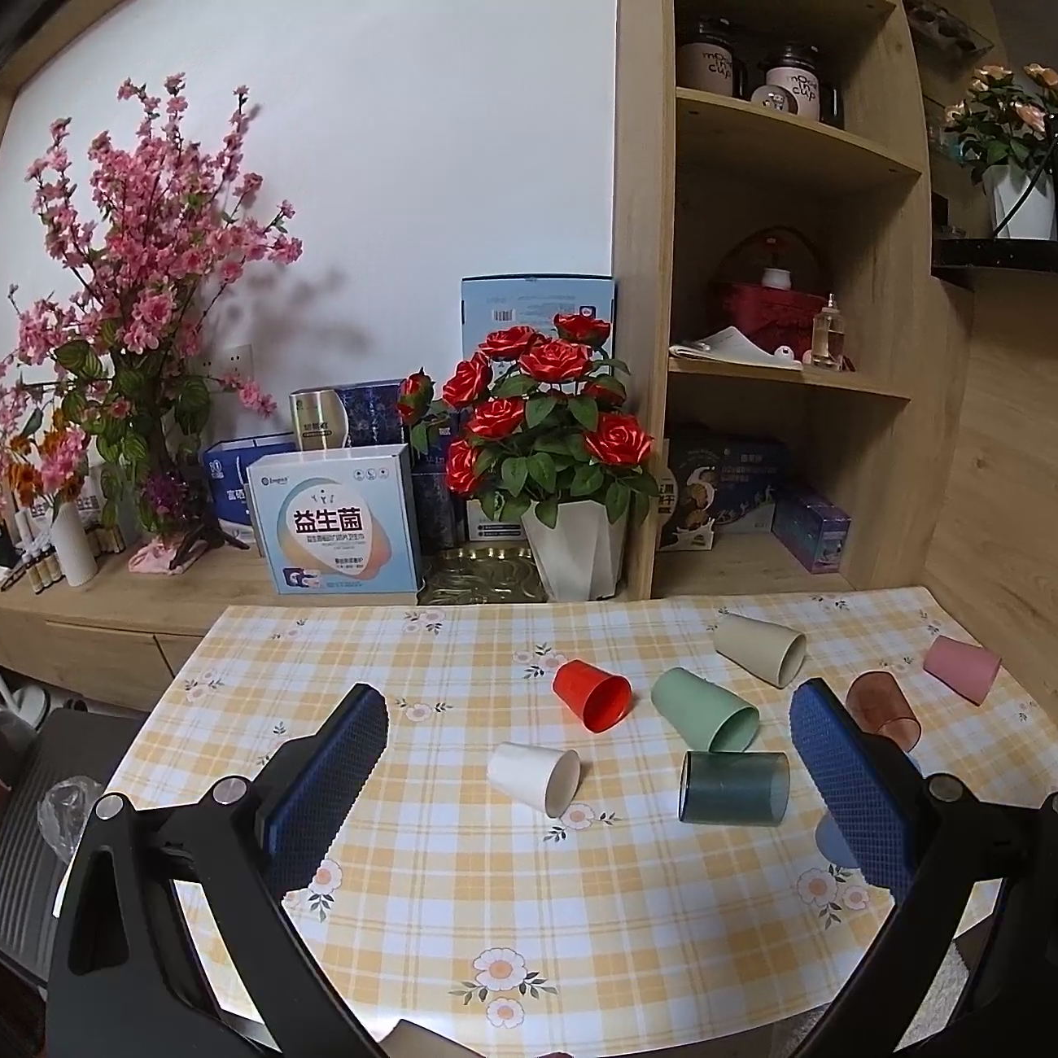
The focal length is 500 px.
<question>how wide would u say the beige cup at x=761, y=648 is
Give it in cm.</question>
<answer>6.6 centimeters, roughly.</answer>
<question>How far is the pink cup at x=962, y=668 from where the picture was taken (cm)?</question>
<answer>Around 50.9 centimeters.</answer>
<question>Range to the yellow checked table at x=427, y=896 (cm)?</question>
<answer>Around 31.9 centimeters.</answer>
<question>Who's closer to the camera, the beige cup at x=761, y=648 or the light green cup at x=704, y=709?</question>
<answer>Looks like the light green cup.</answer>
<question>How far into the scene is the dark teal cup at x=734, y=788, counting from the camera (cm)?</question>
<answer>Approximately 37.1 centimeters.</answer>
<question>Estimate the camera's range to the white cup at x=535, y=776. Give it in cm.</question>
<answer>It's about 38.9 centimeters away.</answer>
